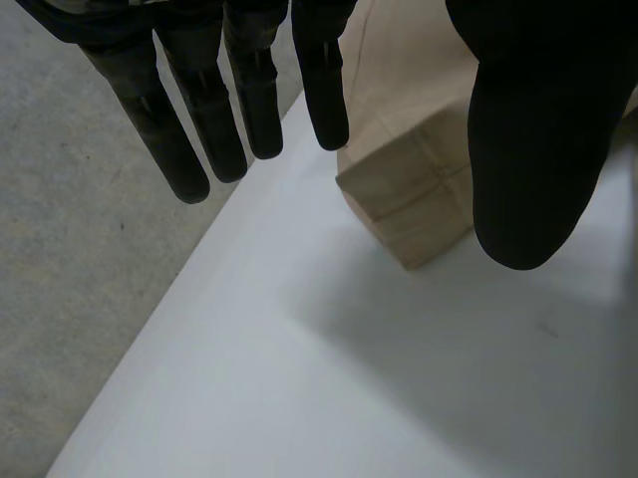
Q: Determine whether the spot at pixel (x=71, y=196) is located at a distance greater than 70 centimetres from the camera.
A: Nope
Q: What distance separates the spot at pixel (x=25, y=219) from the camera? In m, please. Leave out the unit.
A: 0.478
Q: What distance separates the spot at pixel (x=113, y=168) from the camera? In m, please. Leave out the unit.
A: 0.519
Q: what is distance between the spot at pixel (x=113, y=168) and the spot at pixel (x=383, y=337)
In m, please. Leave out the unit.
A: 0.454
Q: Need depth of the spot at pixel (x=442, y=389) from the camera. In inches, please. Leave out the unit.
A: 7.1
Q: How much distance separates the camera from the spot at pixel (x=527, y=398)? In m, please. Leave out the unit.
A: 0.153
